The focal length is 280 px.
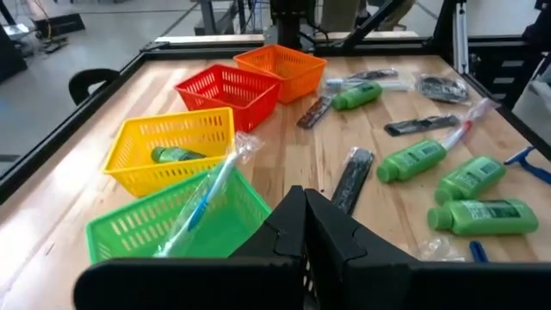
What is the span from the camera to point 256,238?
67 millimetres

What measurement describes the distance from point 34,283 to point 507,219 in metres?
0.503

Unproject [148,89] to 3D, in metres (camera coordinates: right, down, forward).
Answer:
(-0.291, -0.156, 0.629)

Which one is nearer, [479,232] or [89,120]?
[479,232]

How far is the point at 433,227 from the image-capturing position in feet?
1.037

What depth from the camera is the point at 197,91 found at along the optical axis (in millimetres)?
537

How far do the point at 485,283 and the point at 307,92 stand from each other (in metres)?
0.555

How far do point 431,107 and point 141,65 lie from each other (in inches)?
27.58

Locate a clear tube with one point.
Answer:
(207, 194)

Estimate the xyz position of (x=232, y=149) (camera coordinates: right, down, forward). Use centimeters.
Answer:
(-5.2, -1.0, 32.4)

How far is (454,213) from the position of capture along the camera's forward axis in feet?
0.999

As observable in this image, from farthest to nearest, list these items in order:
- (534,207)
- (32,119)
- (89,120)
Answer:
(32,119), (89,120), (534,207)

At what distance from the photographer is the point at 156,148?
16.11 inches

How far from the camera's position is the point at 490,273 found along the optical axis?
0.034 meters

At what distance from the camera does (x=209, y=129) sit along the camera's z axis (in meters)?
0.432

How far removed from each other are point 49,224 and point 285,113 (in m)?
0.387

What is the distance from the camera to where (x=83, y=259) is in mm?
308

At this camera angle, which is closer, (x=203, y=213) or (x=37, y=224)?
(x=203, y=213)
